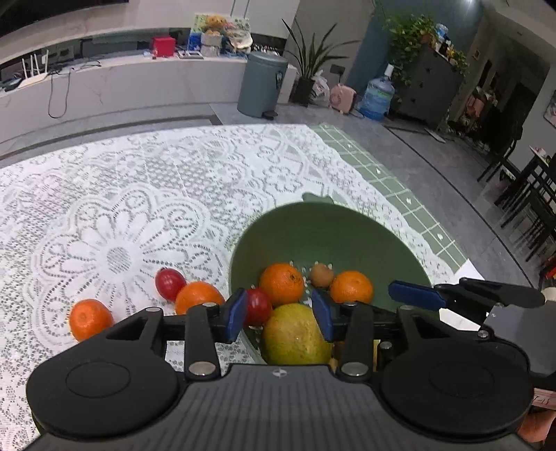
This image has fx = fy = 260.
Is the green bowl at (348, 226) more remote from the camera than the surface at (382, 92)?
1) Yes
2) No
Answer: 2
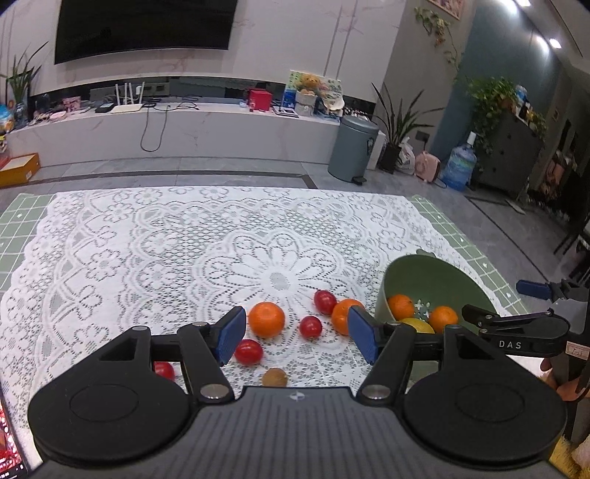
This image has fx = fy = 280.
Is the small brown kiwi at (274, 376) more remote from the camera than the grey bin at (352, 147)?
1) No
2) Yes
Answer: 1
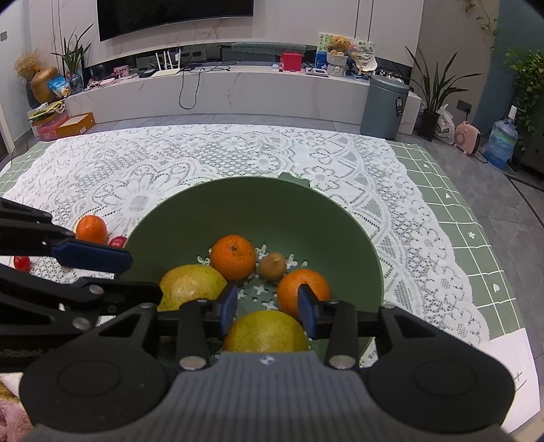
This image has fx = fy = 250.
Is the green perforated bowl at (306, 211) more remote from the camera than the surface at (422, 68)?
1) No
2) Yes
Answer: 1
